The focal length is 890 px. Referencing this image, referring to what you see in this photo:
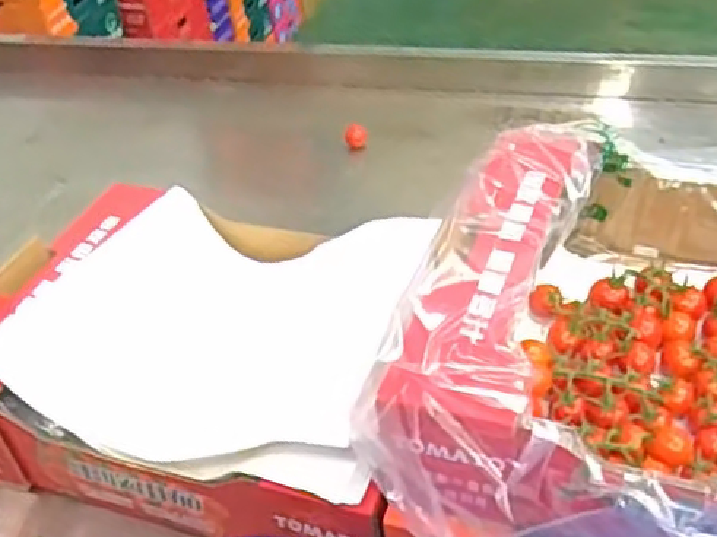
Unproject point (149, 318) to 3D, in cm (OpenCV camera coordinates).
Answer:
(-18.7, 4.5, 80.0)

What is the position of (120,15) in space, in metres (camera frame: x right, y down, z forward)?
(-0.592, -0.631, 2.224)

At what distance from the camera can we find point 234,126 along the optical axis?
1.226 meters

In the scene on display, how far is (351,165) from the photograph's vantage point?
1.114 metres

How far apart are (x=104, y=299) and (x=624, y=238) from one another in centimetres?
44.4

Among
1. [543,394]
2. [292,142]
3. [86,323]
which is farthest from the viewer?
[292,142]

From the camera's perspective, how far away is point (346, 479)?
569 millimetres

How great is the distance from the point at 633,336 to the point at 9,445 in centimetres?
48.2

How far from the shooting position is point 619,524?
0.489 m

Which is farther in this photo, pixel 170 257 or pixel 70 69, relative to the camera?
pixel 70 69

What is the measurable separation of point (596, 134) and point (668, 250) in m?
0.110

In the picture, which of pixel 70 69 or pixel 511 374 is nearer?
pixel 511 374

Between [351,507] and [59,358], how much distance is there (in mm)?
305

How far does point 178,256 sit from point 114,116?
21.13 inches

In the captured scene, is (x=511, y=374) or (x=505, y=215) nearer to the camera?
(x=511, y=374)

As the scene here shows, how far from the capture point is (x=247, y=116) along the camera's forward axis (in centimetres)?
124.5

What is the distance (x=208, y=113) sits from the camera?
1.265m

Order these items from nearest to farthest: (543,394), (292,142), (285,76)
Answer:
(543,394)
(292,142)
(285,76)

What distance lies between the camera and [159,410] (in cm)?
77.0

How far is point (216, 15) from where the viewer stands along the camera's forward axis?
9.336 feet

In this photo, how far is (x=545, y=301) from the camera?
0.658 metres

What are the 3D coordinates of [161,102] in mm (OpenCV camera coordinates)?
(-288, -243, 1305)

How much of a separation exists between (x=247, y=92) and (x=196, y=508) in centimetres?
77.7
